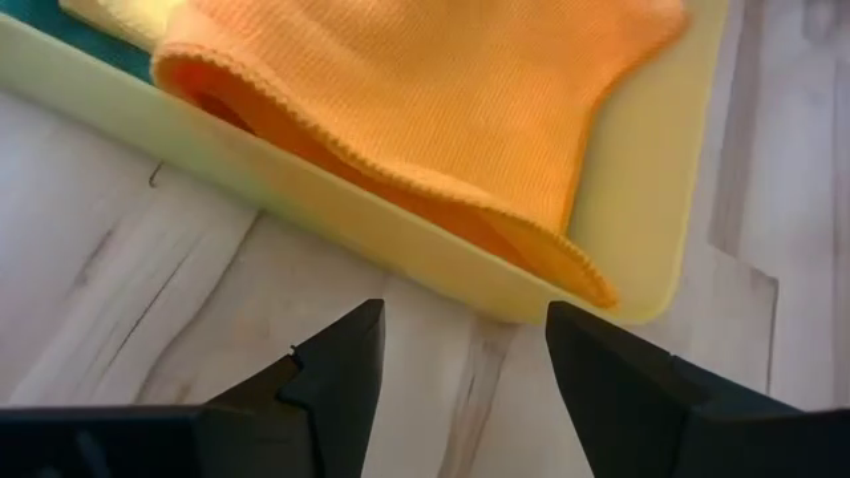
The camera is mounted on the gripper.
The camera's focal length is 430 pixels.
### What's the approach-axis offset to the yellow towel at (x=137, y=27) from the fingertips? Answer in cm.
Estimated 7.2 cm.

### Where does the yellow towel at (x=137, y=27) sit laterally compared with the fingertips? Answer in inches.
Maybe 4.5 in left.

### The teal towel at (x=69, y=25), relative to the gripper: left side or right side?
Hmm, left.

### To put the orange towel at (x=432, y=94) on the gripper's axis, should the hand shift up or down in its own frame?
The gripper should go up.

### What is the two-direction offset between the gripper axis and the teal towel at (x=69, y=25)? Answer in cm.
You'd move 14.6 cm left and 7.8 cm up.

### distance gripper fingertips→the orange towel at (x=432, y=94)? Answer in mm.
Approximately 97 mm.

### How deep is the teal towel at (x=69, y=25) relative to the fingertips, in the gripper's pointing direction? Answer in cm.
8.2 cm or so.

